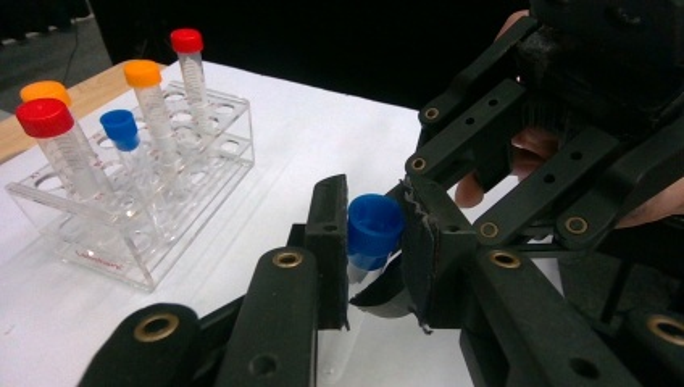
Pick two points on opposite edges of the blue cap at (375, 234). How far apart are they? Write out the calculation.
Actual size ≈ 2.0 cm
Edges: (375, 194), (375, 268)
Size in the image = 268 - 194 = 74 px
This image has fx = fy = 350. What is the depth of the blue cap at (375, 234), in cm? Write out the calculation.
Distance from the camera = focal length × actual size / size in the image = 350 × 2.0 / 74 = 9.5 cm
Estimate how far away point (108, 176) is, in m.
0.224
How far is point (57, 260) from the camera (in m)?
0.255
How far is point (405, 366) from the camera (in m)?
0.223
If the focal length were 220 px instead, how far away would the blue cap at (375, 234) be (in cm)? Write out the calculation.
Distance from the camera = focal length × actual size / size in the image = 220 × 2.0 / 74 = 5.9 cm
